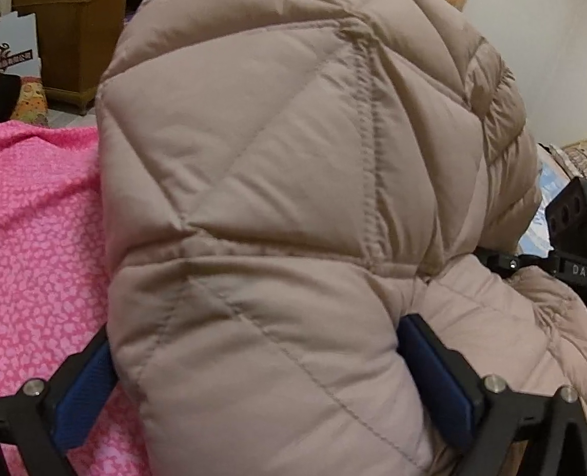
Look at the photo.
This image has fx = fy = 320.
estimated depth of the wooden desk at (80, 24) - 78.0 cm
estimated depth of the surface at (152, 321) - 7.4 cm
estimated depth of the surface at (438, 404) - 7.6 cm
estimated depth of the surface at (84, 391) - 6.6 cm
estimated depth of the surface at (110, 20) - 91.7 cm
